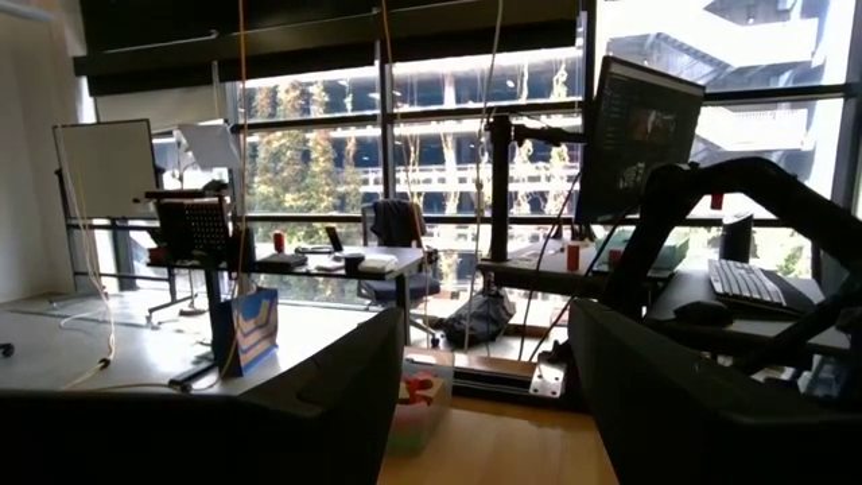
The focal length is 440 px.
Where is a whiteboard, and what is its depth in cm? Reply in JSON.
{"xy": [103, 148], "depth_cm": 335.6}
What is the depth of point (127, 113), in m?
4.079
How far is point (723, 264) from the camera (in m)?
1.301
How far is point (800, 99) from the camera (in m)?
2.844
